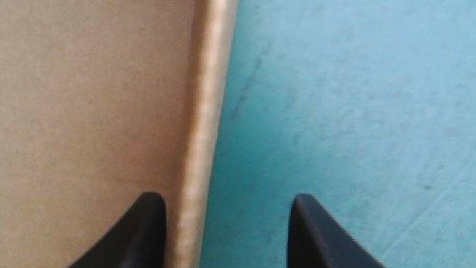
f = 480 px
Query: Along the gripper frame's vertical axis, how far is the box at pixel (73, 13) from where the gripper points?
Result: up by 41 millimeters
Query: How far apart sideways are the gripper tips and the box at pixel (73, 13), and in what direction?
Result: left by 56 millimeters
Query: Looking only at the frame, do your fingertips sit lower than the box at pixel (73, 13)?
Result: yes
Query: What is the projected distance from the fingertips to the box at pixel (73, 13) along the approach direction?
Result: 74 millimeters
